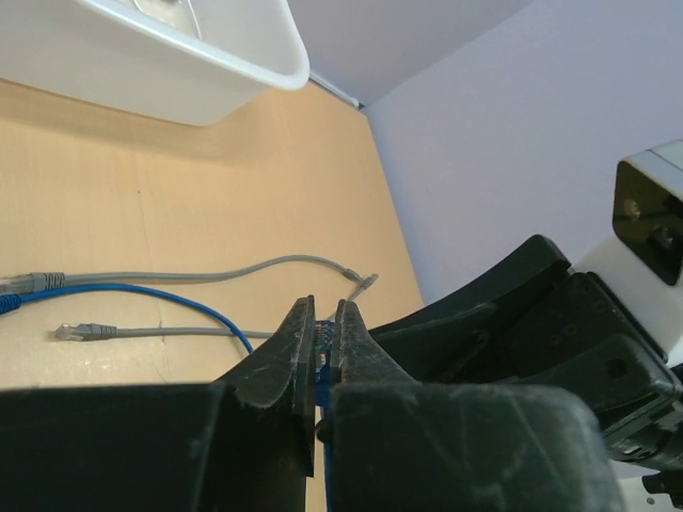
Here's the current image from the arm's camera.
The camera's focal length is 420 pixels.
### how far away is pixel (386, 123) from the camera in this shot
96.3 centimetres

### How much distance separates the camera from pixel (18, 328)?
29.8 centimetres

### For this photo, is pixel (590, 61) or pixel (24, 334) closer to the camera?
pixel (24, 334)

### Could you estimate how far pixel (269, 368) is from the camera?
8.5 centimetres

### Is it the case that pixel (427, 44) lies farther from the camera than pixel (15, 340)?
yes

